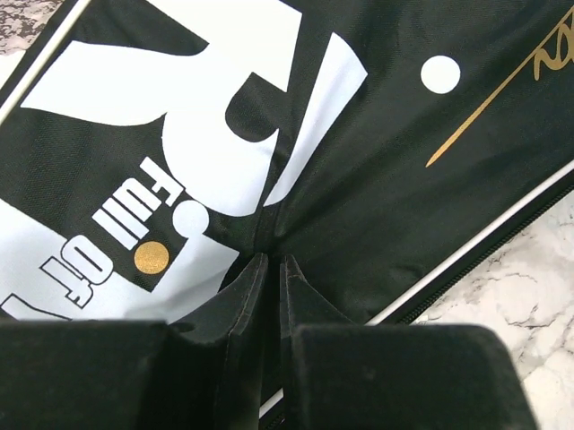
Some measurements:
Operator: How far must the jaws travel forward to reach the level of the bag at (377, 180)?
a) 28 millimetres b) 17 millimetres
Robot: a)
Operator: teleop check: sideways distance from claw to the bag at (377, 180)?
a) right 44 millimetres b) left 44 millimetres
Robot: a)
